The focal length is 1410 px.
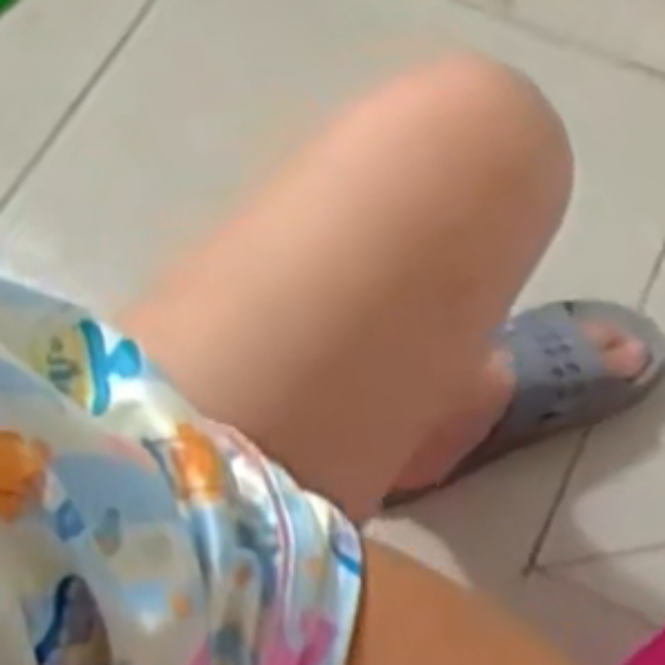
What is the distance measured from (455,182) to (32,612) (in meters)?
0.293

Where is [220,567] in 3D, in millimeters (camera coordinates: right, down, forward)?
(-28, 59, 369)

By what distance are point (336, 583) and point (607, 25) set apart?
99.6 cm

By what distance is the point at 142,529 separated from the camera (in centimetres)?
34.7

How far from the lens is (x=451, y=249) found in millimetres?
573

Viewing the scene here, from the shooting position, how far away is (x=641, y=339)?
3.541 feet

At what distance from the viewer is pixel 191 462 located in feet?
1.238

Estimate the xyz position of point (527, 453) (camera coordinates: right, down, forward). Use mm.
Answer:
(148, 90, 1080)

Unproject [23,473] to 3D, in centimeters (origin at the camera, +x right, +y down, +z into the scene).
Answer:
(-6.6, 3.0, 31.4)

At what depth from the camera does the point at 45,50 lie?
122.7 cm

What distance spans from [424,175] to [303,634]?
238 millimetres

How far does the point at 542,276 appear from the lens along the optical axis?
1.117 metres

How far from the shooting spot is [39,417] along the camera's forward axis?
1.090 feet

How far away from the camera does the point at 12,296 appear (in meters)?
0.389

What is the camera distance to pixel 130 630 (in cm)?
33.3
